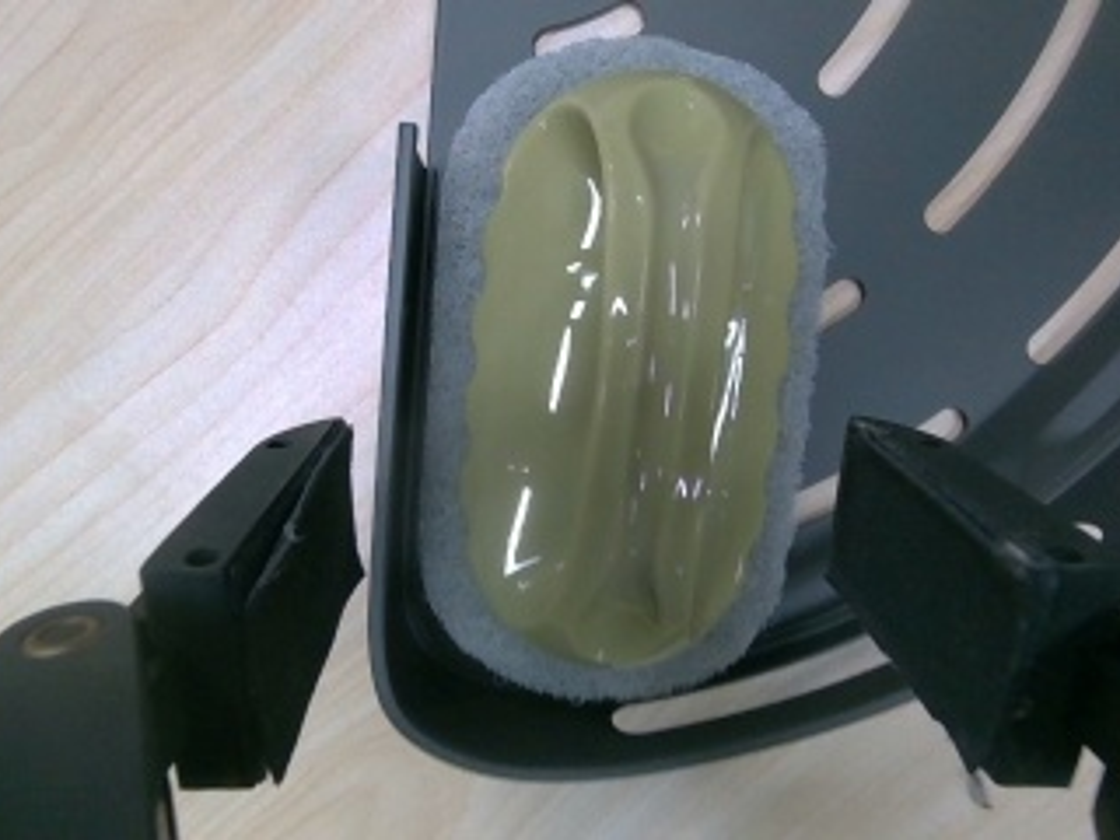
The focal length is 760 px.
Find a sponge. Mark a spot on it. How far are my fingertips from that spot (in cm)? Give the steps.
Where the fingertips would meet: at (586, 470), depth ≈ 11.4 cm
Sponge: at (607, 544), depth ≈ 14.4 cm
Forward = object depth - fingertip depth = 14.4 - 11.4 = 3.0 cm
Right of the fingertips ≈ 0.7 cm
Down from the fingertips ≈ 1.6 cm
Straight-line distance = √(forward² + right² + down²) = √(3.0² + 0.7² + 1.6²) = 3.5 cm
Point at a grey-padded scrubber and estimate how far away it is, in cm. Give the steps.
Position in the image: (596, 61)
Edge pixels: (432, 358), (809, 380)
Size in pixels = √((809 - 432)² + (380 - 358)²) = 378 px
True size ≈ 7.8 cm
Distance from the camera = focal length × true size / size in pixels = 760 × 7.8 / 378 = 15.7 cm
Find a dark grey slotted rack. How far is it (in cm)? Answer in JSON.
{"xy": [1076, 414], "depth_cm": 18.0}
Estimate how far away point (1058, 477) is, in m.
0.18
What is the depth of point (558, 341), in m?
0.14
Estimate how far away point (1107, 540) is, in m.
0.16
